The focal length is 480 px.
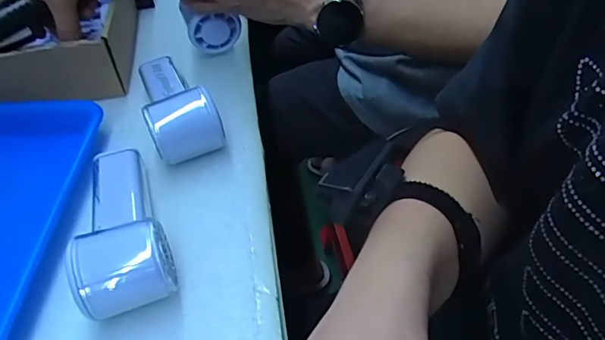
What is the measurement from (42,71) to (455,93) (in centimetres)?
39.9

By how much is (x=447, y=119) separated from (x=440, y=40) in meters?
0.127

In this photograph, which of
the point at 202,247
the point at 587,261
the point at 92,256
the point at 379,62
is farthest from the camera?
the point at 379,62

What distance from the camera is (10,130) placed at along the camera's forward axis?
0.476 m

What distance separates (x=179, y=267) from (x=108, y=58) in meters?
0.252

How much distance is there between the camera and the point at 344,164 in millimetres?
323

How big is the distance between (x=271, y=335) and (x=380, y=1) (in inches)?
12.08

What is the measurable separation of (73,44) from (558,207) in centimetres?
44.2

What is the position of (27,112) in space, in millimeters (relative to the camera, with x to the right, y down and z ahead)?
(-270, -56, 472)

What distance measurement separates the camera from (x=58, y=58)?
0.475 metres

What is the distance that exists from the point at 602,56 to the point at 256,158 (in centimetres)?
28.0

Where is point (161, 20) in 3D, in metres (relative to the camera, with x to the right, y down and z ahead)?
(-0.180, -0.191, 0.613)

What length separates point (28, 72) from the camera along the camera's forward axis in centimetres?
48.0

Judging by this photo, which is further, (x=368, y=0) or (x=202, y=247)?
(x=368, y=0)

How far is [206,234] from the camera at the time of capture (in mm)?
377

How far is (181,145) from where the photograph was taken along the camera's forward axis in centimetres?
41.7

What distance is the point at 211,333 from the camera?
1.061 ft

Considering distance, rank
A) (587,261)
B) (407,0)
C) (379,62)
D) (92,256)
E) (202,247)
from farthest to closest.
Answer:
1. (379,62)
2. (407,0)
3. (202,247)
4. (92,256)
5. (587,261)

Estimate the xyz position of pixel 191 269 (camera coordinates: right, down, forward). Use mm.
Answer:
(-83, 74, 356)

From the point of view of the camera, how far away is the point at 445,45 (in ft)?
1.506

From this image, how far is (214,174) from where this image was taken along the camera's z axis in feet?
1.394

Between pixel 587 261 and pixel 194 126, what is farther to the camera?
pixel 194 126

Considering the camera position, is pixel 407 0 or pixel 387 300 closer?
pixel 387 300
